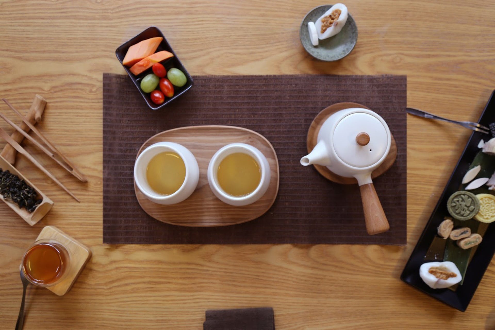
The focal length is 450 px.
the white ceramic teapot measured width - 12 centimetres
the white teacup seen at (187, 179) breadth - 9 centimetres
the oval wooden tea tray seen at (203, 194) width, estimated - 21 centimetres
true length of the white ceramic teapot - 17 centimetres
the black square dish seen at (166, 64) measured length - 11 centimetres
